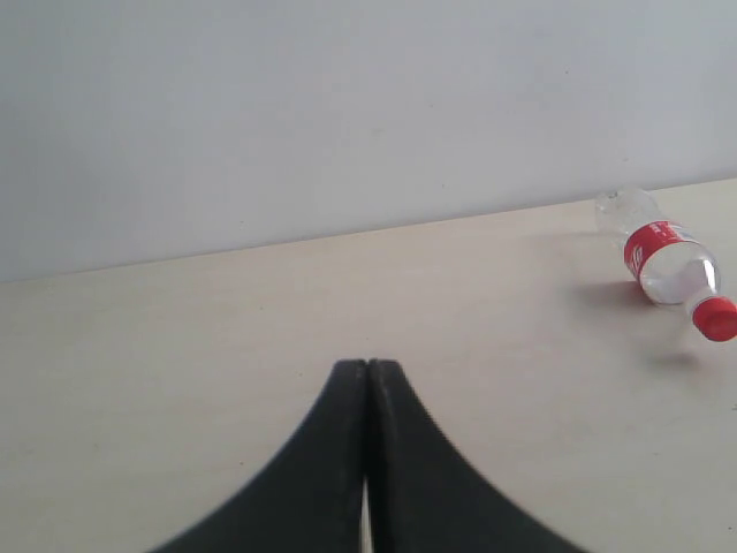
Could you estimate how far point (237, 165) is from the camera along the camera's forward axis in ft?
2.14

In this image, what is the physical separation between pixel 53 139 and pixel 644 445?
61.0cm

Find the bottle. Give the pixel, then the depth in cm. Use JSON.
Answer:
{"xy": [669, 260], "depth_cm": 48.2}

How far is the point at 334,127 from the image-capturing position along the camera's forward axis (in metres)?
0.65

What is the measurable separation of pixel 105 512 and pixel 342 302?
268 mm

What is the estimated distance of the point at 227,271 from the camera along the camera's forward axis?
640 mm

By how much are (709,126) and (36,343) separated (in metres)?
0.81

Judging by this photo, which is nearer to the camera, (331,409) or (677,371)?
(331,409)

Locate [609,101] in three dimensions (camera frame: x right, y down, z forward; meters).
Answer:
(0.295, -0.181, 0.693)

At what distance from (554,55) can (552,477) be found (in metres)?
0.48

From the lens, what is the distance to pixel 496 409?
409 millimetres

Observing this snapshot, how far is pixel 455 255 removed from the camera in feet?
2.06

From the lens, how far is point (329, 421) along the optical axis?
8.9cm

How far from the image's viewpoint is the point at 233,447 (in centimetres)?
39.6

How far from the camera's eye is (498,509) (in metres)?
0.07

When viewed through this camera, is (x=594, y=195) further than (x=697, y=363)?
Yes

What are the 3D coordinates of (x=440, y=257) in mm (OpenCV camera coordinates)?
(82, 7, 629)

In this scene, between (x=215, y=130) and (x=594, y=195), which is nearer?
(x=215, y=130)
